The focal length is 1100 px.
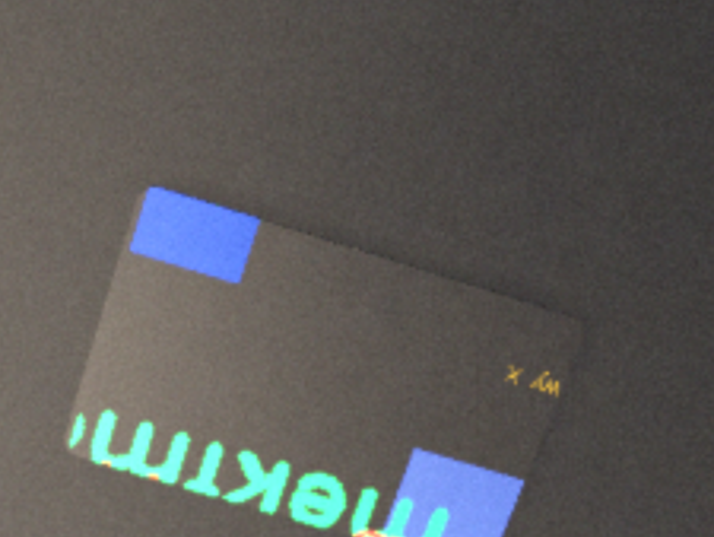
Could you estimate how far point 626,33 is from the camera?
196mm

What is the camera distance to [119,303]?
7.76 inches

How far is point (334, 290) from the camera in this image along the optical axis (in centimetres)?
20.1

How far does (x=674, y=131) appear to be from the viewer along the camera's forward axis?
0.20 m

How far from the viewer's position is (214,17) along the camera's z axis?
0.19 meters

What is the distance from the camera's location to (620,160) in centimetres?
20.2

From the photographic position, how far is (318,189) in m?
0.20
